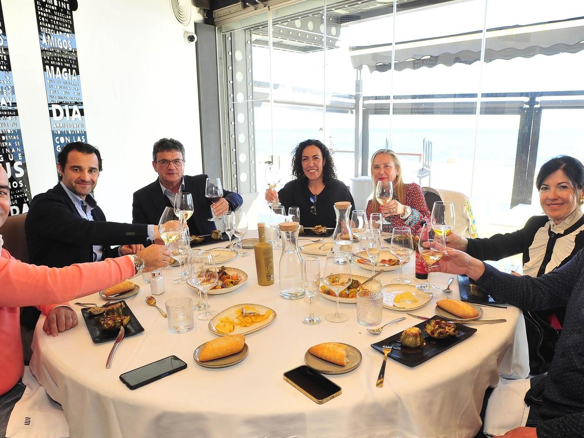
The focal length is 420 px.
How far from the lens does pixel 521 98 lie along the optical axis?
409 centimetres

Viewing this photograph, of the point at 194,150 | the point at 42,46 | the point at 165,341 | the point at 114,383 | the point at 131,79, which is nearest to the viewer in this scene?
the point at 114,383

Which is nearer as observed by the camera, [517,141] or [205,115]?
[517,141]

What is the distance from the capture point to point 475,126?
167 inches

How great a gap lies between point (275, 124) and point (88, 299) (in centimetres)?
439

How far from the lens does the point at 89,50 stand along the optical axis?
169 inches

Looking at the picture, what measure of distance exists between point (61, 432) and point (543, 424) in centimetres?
151

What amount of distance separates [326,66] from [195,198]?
109 inches

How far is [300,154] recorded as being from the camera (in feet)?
11.6

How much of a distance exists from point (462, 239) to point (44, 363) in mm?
1921

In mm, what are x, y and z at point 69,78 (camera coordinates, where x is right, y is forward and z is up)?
(-2046, 4028, 1292)

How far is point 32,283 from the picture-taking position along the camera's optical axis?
1.43m

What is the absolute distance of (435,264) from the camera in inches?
73.5

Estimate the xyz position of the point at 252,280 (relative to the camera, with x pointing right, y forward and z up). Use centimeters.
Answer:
(-19, 198, -29)

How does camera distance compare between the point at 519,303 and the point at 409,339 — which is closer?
the point at 409,339

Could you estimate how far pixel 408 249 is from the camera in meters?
1.83

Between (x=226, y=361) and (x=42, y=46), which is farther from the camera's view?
(x=42, y=46)

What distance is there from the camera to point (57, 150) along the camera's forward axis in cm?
390

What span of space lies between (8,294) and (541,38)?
4.50 m

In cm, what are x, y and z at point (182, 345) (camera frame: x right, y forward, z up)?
(-36, 138, -42)

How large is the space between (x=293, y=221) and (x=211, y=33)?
167 inches

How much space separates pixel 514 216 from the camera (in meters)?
4.44

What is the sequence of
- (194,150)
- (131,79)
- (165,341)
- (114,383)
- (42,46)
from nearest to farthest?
(114,383) < (165,341) < (42,46) < (131,79) < (194,150)
